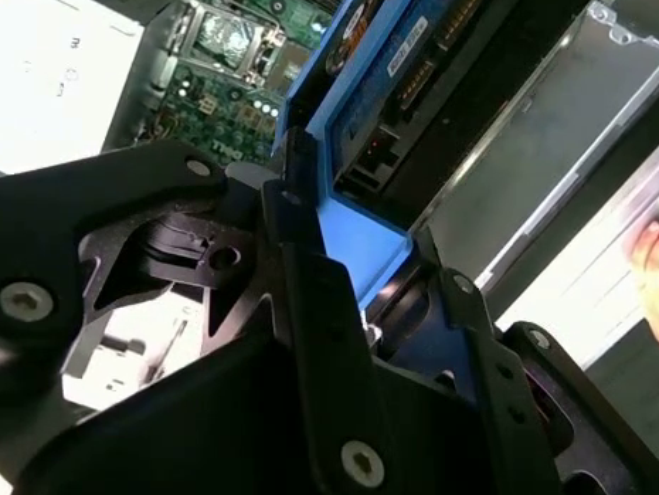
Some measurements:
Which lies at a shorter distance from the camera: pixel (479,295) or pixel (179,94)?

pixel (479,295)

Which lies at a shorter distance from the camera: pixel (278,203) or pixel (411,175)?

pixel (278,203)

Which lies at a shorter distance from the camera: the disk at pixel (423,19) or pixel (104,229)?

pixel (104,229)

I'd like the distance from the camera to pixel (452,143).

13.4 cm

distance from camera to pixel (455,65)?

12.6 cm

